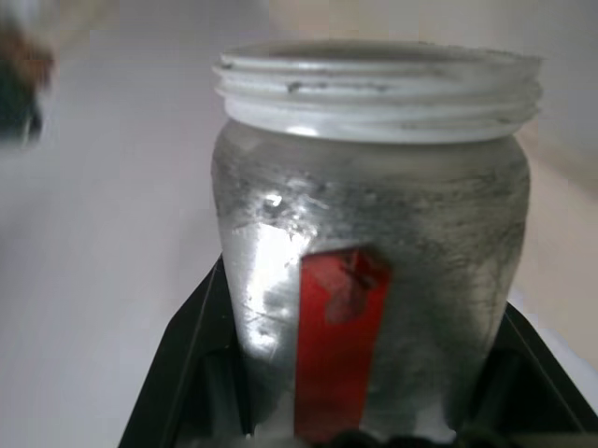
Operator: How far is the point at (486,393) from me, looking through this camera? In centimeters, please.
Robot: About 6.4 cm from the camera.
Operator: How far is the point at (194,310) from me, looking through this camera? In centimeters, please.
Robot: About 6.7 cm from the camera.
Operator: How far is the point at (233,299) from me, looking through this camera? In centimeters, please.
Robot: About 6.2 cm from the camera.
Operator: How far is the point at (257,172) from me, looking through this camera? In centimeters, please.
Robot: About 5.5 cm from the camera.
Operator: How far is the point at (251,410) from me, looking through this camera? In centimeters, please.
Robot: About 6.7 cm from the camera.
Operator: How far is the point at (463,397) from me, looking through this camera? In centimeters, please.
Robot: About 6.4 cm from the camera.
